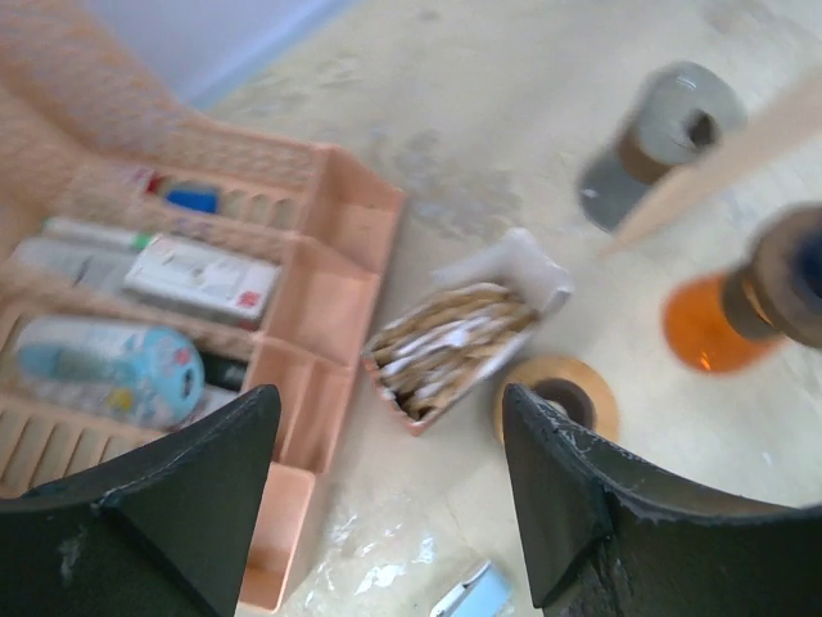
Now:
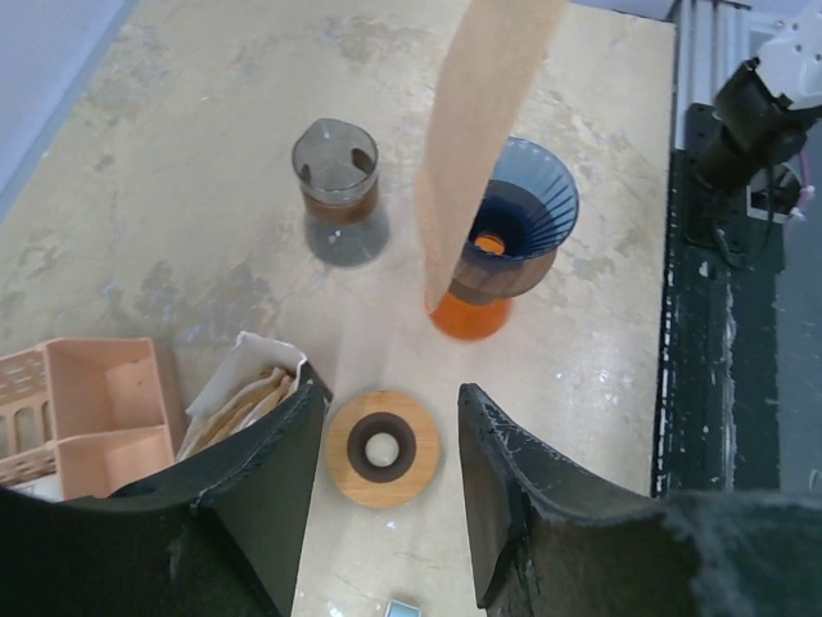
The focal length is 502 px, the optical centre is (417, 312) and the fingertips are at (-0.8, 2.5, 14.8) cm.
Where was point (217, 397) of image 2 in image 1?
[462, 277]
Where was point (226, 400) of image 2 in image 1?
[464, 285]
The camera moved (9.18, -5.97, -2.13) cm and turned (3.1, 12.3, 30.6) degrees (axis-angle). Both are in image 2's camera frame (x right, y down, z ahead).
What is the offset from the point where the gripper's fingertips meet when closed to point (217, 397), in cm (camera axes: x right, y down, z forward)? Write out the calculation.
Same point in image 1: (462, 277)
Lens distortion: small
Corrected for the turn = (462, 277) rotated by (-3.1, -12.3, -30.6) degrees = (342, 313)
Shift in x = 342 - 217 = 125 px
Pixels from centre = 342 - 417 = -75 px
Depth = (focal length × move right - pixels from centre × move ahead) / shift = (502 × 9.18 - (-75) × (-2.13)) / 125 = (4608.36 - 159.75) / 125 = 4448.61 / 125 = 35.6 cm
Right of the camera = (x - centre x) × depth / focal length = (217 - 417) × 35.6 / 502 = -14.2 cm
Down from the camera = (y - centre y) × depth / focal length = (397 - 312) × 35.6 / 502 = 6.0 cm
Offset = (right, down, depth) - fingertips = (-14.2, 6.0, 35.6) - (-0.8, 2.5, 14.8) = (-13.4, 3.5, 20.8) cm
If I closed now, would that point be between the fingertips? no
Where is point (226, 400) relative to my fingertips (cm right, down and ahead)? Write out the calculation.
Same point in image 1: (464, 285)
Lens distortion: small
Corrected for the turn = (464, 285) rotated by (-3.1, -12.3, -30.6) degrees = (348, 319)
Shift in x = 348 - 226 = 122 px
Pixels from centre = 348 - 417 = -69 px
Depth = (focal length × move right - pixels from centre × move ahead) / shift = (502 × 9.18 - (-69) × (-2.13)) / 122 = (4608.36 - 146.97) / 122 = 4461.39 / 122 = 36.6 cm
Right of the camera = (x - centre x) × depth / focal length = (226 - 417) × 36.6 / 502 = -13.9 cm
Down from the camera = (y - centre y) × depth / focal length = (400 - 312) × 36.6 / 502 = 6.4 cm
Offset = (right, down, depth) - fingertips = (-13.9, 6.4, 36.6) - (-0.8, 2.5, 14.8) = (-13.1, 3.9, 21.8) cm
If I closed now, would that point be between the fingertips? no
